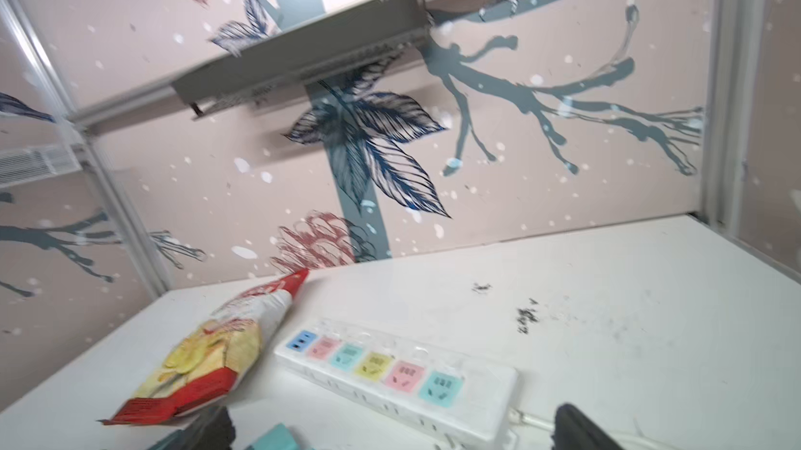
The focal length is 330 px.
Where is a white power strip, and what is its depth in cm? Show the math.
Position in the image: (443, 391)
Endpoints: (384, 414), (406, 338)
Size in the image = √((406 − 384)² + (414 − 338)²) = 79 px
Actual size ≈ 8.0 cm
Depth = focal length × actual size / size in the image = 330 × 8.0 / 79 = 33.4 cm
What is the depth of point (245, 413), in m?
0.39
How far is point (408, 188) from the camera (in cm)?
66.4
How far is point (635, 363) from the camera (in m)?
0.32
